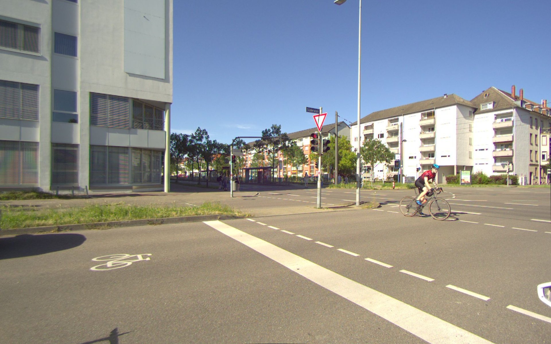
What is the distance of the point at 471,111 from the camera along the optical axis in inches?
2268

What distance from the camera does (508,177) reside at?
5090 cm

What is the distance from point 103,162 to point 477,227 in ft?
71.5

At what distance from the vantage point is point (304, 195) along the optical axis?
18759 mm

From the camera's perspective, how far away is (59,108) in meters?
23.0

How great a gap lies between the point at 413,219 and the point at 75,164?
20899 millimetres

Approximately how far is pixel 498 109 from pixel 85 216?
67.8 m

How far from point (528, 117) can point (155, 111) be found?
69483 mm

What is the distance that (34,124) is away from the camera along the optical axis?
705 inches

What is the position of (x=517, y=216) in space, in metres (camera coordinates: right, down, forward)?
(8.14, 1.40, 9.57)

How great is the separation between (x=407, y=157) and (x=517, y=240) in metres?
61.3

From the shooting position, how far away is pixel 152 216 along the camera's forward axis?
7.78 metres

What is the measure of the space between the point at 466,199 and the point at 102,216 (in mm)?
17411

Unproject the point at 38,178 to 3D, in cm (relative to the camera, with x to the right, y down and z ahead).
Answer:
(-1516, 27, 1793)

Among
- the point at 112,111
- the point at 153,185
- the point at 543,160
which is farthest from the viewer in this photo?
the point at 543,160

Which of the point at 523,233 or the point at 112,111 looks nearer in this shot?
the point at 523,233

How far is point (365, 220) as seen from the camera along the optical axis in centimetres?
857

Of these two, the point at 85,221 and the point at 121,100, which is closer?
the point at 85,221

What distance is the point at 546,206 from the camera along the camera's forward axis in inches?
491

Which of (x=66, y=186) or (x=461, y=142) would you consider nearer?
(x=66, y=186)

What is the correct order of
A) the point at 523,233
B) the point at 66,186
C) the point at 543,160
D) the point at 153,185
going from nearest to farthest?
the point at 523,233, the point at 66,186, the point at 153,185, the point at 543,160

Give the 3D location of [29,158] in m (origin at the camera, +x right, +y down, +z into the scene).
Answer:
(-16.01, -0.99, 18.25)

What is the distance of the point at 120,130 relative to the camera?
806 inches
